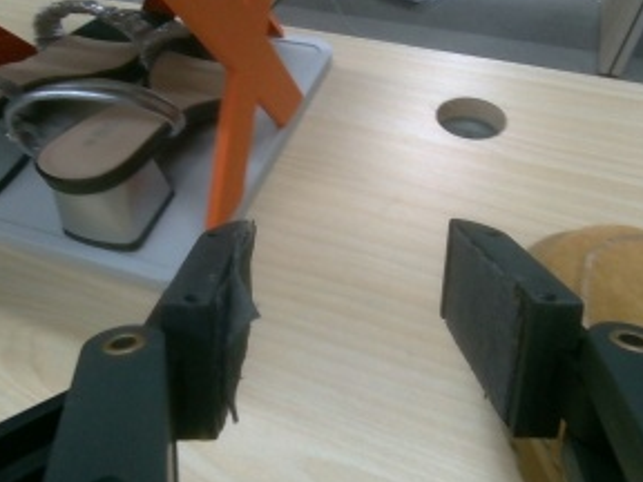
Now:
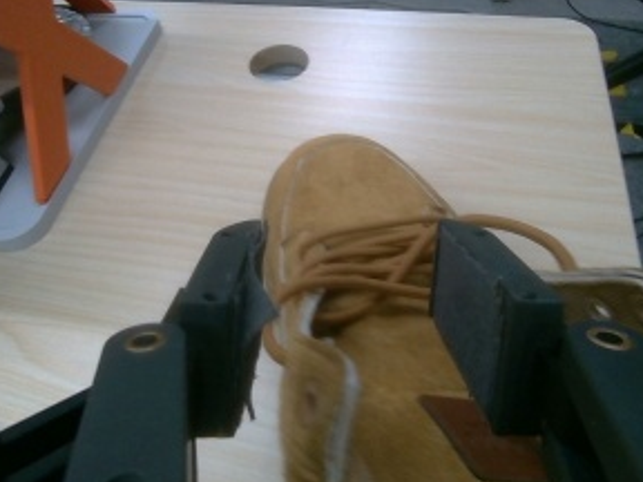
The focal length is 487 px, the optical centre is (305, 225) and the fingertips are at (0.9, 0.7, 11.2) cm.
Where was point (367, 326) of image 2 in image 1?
out of view
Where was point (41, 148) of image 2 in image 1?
[224, 177]
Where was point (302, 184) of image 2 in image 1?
[603, 289]
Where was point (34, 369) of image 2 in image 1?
[194, 459]
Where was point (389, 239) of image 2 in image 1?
out of view
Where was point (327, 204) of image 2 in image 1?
out of view
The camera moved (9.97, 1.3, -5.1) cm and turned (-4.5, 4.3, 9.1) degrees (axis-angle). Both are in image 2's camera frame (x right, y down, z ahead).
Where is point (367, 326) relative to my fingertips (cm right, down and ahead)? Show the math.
Same point in image 1: out of view, so can't triangulate
Depth by eye: about 16.9 cm
Right of the camera = (x - centre x) * depth / focal length = (367 - 305) * 16.9 / 487 = 2.2 cm
Down from the camera = (y - centre y) * depth / focal length = (326 - 225) * 16.9 / 487 = 3.5 cm
Offset = (right, down, depth) - fingertips = (2.2, 3.5, 16.9) - (0.9, 0.7, 11.2) = (1.3, 2.8, 5.7) cm
Between the fingers? no
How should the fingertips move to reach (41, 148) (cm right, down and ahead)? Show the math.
Same point in image 1: (224, 177)
Lens distortion: small
With the camera's turn undone = (224, 177) rotated by (4.5, -4.3, -9.1) degrees = (175, 154)
Disparity in x = 175 - 41 = 134 px
Pixels from centre = 175 - 305 = -130 px
Depth = (focal length * move right - pixels from centre * move ahead) / disparity = (487 * 9.97 - (-130) * (-5.1)) / 134 = (4855.39 - 663) / 134 = 4192.39 / 134 = 31.3 cm
Right of the camera = (x - centre x) * depth / focal length = (41 - 305) * 31.3 / 487 = -17.0 cm
Down from the camera = (y - centre y) * depth / focal length = (148 - 225) * 31.3 / 487 = -4.9 cm
Offset = (right, down, depth) - fingertips = (-17.0, -4.9, 31.3) - (0.9, 0.7, 11.2) = (-17.9, -5.6, 20.1) cm
Between the fingers? no
